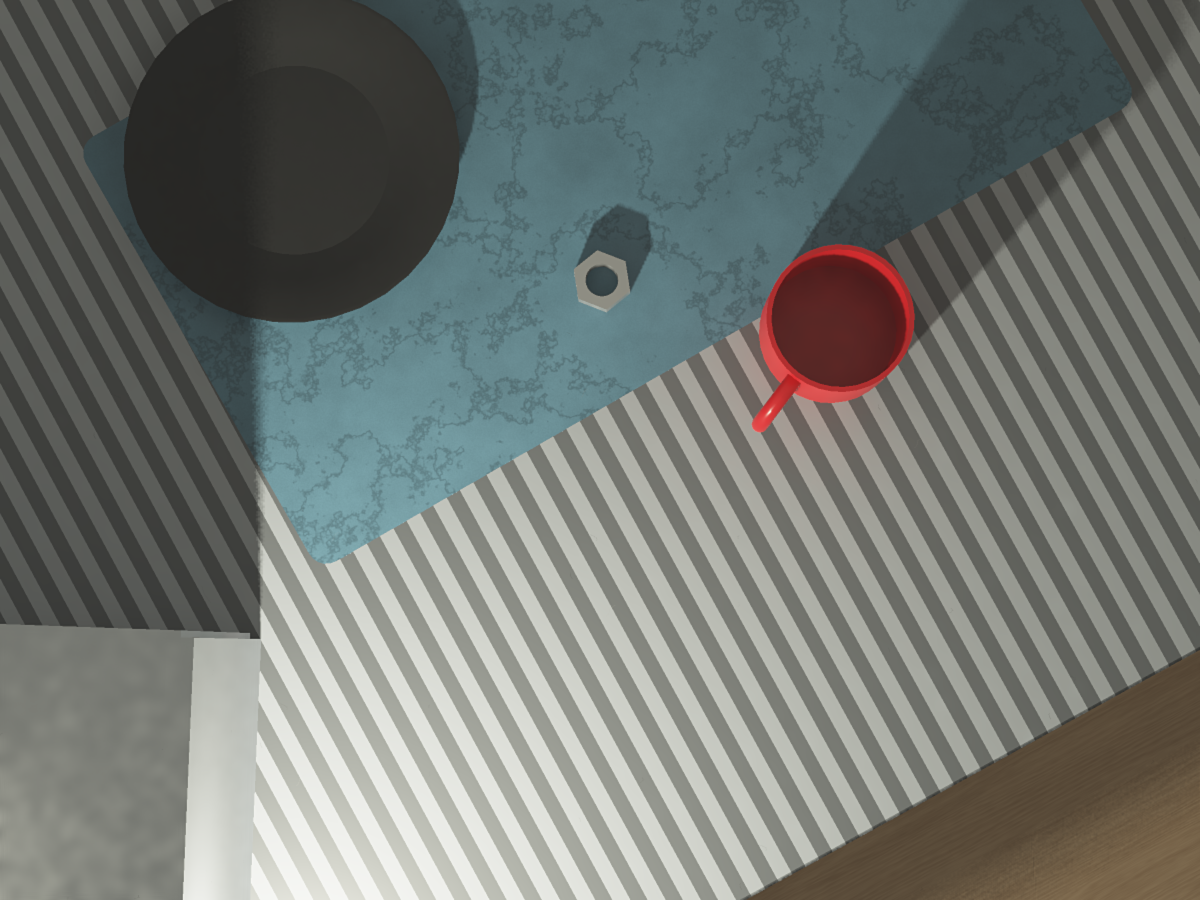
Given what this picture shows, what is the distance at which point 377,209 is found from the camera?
2111 millimetres

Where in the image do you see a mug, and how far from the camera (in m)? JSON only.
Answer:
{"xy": [833, 327], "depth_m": 2.107}

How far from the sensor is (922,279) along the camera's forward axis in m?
2.114

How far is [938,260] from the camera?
211.4 cm

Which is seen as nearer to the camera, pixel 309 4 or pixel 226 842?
pixel 226 842

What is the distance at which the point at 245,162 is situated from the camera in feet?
6.931

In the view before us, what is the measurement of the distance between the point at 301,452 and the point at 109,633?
1.232ft

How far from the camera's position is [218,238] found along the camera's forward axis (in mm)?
2106

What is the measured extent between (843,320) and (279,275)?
1.144ft

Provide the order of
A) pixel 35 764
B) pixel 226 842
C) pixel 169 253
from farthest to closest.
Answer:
pixel 169 253 > pixel 226 842 > pixel 35 764

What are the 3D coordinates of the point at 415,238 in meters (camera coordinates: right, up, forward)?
(-0.113, 0.130, 2.095)

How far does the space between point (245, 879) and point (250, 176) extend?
1.416ft

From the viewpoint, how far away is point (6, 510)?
2.104 metres

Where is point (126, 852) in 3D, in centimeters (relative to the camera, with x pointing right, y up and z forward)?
(-24.2, -20.5, 174.2)

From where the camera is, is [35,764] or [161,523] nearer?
[35,764]

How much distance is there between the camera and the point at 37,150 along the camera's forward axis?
83.36 inches

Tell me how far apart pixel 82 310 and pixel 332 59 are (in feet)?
0.719

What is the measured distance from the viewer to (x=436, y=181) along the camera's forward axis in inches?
82.58
